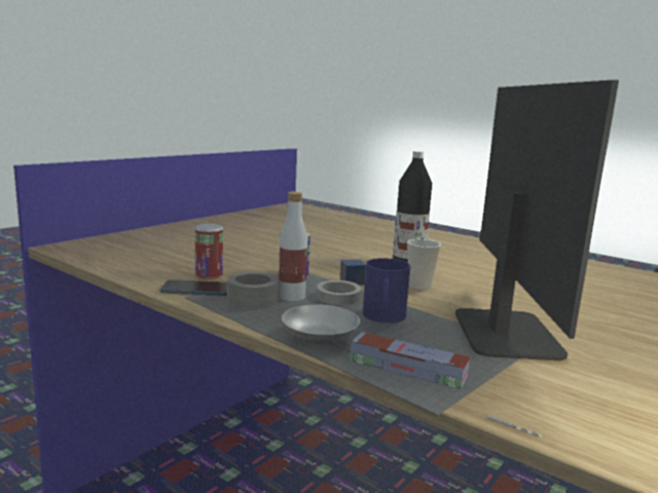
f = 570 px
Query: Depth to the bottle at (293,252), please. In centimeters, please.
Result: around 120 centimeters
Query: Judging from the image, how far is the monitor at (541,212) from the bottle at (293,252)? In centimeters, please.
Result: around 50 centimeters
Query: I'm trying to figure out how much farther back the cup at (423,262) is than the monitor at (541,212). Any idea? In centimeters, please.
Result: around 38 centimeters
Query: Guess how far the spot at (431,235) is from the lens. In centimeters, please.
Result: around 190 centimeters
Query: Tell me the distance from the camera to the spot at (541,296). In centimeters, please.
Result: around 92 centimeters
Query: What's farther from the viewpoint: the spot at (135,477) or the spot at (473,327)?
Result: the spot at (135,477)
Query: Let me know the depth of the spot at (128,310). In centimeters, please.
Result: around 182 centimeters
